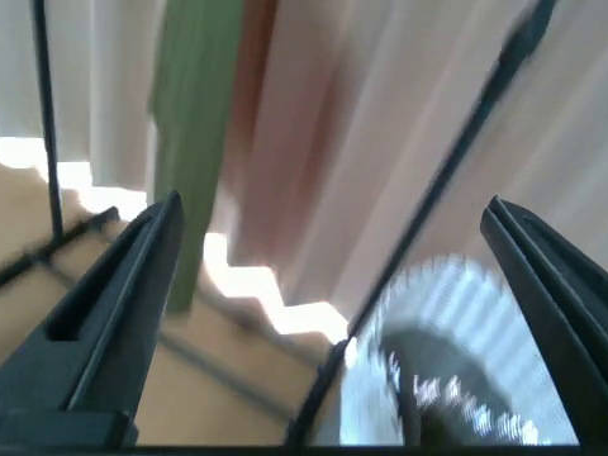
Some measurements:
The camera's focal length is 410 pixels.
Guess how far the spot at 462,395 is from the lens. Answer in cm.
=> 71.3 cm
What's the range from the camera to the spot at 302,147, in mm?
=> 803 mm
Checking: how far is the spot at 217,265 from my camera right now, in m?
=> 1.062 m
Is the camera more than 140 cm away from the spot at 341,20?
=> no
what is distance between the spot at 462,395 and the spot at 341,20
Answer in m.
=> 0.662 m
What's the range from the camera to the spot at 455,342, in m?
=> 0.722 m
